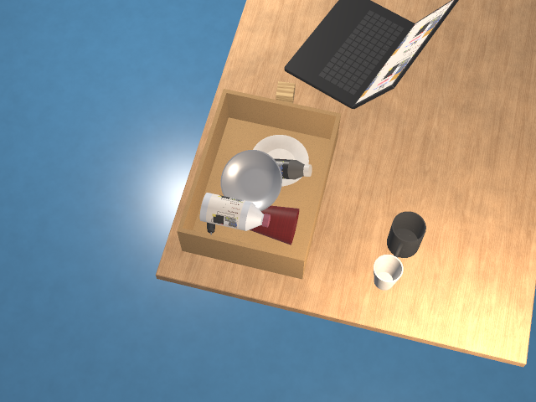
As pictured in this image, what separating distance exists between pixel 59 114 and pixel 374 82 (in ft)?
5.11

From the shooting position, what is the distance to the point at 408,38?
2204 millimetres

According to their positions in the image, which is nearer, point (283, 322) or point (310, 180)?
point (310, 180)

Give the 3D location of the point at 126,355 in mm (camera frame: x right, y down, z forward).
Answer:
(-484, 530, 2833)

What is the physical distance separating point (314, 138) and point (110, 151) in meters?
1.28

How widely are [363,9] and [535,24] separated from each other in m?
0.48

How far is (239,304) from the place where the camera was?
2911mm

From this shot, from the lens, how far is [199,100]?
3.28m

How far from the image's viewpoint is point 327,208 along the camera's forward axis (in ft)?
6.72

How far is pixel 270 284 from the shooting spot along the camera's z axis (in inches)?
77.31

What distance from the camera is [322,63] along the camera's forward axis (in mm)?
2223

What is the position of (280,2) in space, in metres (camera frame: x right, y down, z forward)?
(0.034, -0.558, 2.326)

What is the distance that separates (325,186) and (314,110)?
191 mm

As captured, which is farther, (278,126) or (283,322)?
(283,322)

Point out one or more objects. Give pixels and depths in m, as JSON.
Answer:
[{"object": "bowl", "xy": [252, 178], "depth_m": 1.983}, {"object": "cube", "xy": [286, 91], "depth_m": 2.145}]

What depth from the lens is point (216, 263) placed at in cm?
198.7

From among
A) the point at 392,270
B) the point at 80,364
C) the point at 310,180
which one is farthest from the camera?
the point at 80,364

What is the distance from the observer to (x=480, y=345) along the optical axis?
189.8 cm
